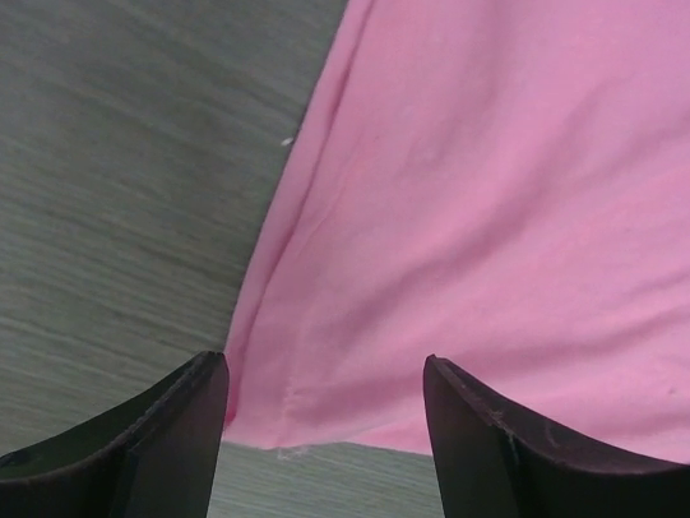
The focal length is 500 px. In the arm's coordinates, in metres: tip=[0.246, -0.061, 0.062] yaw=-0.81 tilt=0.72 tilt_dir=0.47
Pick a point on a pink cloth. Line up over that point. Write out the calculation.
Pink cloth: pixel (508, 200)
Spot straight below the gripper: (293, 329)
Offset right in the image ~ 0.090 m
Offset up in the image ~ 0.050 m
Image right, in the arm's axes = (cos(yaw), sin(yaw)) = (cos(-0.81), sin(-0.81)) = (0.689, -0.724)
Image up, in the arm's axes = (-sin(yaw), cos(yaw)) = (0.724, 0.689)
Move = offset right * image right + offset up * image up = 0.090 * (0.689, -0.724) + 0.050 * (0.724, 0.689) = (0.098, -0.031) m
Target = tip + move = (0.246, -0.061) + (0.098, -0.031) = (0.344, -0.092) m
Distance to move = sqrt(0.098**2 + (-0.031)**2) = 0.103 m
Already lined up (within 0.02 m)? 0.103 >= 0.02, so no
